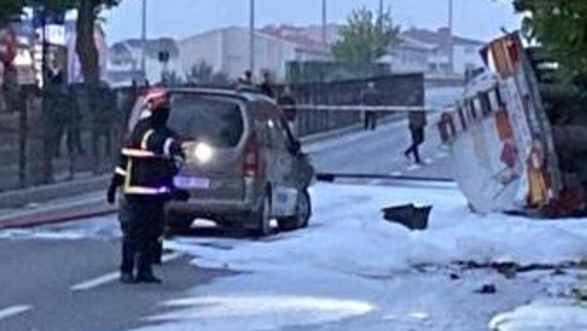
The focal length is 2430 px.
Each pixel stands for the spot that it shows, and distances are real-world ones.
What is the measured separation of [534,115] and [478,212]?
177 cm

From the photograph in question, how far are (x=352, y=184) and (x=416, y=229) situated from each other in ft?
43.7

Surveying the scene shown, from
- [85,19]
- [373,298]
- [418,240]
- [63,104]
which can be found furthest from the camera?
[85,19]

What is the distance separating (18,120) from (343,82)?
116 feet

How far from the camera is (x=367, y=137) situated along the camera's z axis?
6525cm

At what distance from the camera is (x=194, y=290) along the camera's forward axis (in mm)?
20618

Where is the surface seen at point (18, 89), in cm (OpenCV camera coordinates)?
(-425, -118, 3773)

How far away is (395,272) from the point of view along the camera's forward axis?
2322cm

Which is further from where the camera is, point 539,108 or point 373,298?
point 539,108

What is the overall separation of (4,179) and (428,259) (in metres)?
11.7

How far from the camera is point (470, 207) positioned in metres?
32.5

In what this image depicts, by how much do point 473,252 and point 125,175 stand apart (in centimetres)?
497

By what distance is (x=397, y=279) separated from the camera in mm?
22500

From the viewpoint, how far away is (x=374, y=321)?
18519mm

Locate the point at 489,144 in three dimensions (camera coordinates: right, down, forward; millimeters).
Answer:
(2540, -270, 31570)

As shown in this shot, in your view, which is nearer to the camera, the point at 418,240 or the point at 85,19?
the point at 418,240

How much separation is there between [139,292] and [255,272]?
2462mm

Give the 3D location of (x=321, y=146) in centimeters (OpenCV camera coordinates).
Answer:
(67, -46, 5905)

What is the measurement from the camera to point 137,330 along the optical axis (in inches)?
684

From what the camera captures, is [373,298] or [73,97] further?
[73,97]

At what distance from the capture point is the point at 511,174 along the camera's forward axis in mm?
31198

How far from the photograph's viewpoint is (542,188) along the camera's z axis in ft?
100

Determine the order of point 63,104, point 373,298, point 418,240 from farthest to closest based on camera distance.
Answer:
point 63,104 → point 418,240 → point 373,298
